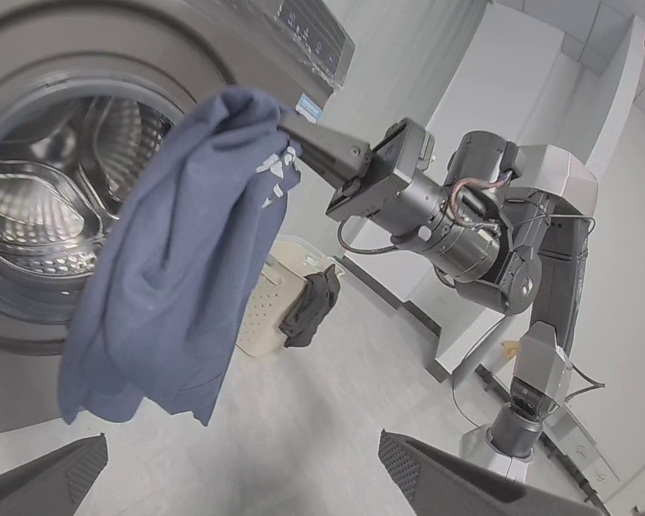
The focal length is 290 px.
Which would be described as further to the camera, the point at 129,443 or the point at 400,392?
the point at 400,392

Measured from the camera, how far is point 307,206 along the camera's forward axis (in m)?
1.718

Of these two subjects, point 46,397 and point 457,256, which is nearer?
point 457,256

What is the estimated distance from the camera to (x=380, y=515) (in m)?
0.668

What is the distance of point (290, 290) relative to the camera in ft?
2.724

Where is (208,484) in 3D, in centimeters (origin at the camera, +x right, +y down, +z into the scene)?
(-21.4, 48.4, 47.3)

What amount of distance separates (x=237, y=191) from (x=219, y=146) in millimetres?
32

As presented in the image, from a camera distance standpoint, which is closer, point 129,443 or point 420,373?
point 129,443

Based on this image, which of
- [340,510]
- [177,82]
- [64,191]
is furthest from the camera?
[340,510]

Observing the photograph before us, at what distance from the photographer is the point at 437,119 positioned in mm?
2351

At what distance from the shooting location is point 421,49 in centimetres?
161.9

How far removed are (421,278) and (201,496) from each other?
2371mm

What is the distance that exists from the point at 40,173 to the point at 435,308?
2822 millimetres

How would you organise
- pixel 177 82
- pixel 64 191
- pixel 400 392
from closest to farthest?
pixel 177 82 < pixel 64 191 < pixel 400 392

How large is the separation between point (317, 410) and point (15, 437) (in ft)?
2.796

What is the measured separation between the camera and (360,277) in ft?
8.840

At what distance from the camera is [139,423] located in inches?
19.16

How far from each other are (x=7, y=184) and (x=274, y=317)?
2.470 ft

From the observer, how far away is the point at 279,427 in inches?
29.22

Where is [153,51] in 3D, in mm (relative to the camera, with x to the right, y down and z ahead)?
(-148, -211, 222)

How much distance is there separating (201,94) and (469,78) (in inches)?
106.22

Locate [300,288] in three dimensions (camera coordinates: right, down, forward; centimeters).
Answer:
(-6.1, 8.6, 82.2)

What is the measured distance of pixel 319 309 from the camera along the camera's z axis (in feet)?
2.992
